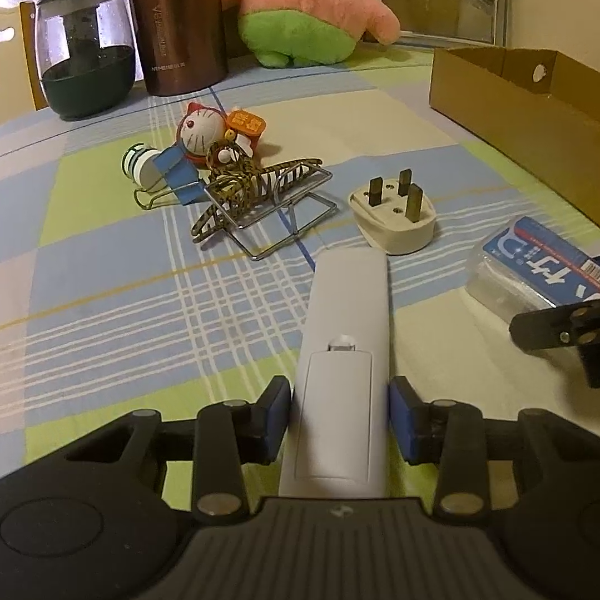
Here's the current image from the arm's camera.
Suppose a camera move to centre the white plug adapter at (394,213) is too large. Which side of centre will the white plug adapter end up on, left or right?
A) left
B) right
A
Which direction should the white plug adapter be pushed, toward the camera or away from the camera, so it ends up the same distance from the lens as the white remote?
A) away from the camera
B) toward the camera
B
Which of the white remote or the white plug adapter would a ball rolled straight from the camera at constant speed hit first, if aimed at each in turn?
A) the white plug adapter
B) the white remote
B
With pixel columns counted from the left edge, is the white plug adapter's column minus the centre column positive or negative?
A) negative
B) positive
B
